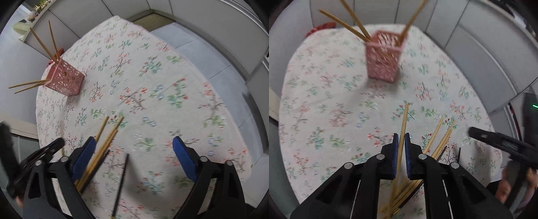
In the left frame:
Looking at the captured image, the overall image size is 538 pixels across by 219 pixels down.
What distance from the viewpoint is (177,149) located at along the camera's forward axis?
0.307 ft

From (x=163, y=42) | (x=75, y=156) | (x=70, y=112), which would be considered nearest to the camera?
(x=75, y=156)

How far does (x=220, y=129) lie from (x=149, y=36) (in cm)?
27.0

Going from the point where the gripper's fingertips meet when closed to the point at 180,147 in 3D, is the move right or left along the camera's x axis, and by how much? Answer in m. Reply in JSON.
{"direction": "right", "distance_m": 0.042}

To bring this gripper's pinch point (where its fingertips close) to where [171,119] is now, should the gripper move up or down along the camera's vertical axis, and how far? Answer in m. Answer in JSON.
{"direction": "up", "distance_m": 0.022}

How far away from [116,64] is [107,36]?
0.186 m

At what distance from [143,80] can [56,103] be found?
0.348 meters

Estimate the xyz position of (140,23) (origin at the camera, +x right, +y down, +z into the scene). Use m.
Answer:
(0.059, -0.874, 0.779)

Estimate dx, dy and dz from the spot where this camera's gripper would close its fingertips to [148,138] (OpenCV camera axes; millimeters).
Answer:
(20, 8, 32)

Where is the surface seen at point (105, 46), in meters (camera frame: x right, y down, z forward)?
(-0.097, -0.212, 0.290)

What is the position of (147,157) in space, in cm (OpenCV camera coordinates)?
(2.0, 7.5, 15.2)

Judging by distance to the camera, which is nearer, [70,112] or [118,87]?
[118,87]

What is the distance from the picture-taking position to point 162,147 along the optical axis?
14.8 cm

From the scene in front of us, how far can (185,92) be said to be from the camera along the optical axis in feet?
0.512

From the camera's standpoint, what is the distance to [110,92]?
21.9 centimetres

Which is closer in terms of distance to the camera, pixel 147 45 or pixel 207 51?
pixel 147 45

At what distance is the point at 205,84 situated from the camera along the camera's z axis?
0.469ft

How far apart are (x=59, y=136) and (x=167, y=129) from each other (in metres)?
0.321

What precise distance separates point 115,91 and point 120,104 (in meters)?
0.034

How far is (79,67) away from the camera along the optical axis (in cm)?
31.6

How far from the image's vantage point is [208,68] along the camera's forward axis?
17.56 inches

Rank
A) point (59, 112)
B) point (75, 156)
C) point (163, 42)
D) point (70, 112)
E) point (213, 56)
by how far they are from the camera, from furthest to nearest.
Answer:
point (213, 56), point (59, 112), point (70, 112), point (163, 42), point (75, 156)

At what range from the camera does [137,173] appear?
15.0 cm

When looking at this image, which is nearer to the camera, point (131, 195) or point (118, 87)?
point (131, 195)

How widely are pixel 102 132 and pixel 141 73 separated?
143mm

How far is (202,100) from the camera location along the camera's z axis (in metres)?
0.140

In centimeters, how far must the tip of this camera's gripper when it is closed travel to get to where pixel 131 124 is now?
5.1
